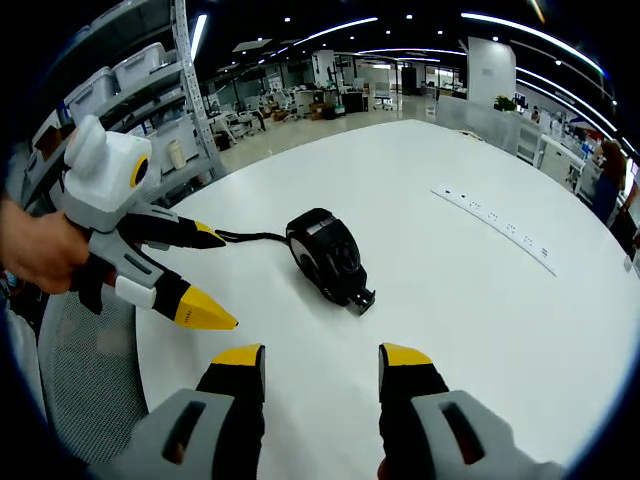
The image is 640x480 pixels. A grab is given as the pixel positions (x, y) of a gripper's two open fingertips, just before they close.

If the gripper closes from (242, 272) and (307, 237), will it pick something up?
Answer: No

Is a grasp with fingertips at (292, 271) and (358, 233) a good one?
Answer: Yes

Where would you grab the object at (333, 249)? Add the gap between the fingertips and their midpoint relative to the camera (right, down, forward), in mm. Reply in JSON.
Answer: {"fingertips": [[287, 268], [354, 229]], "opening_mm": 85, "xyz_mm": [-1, 1, 218]}

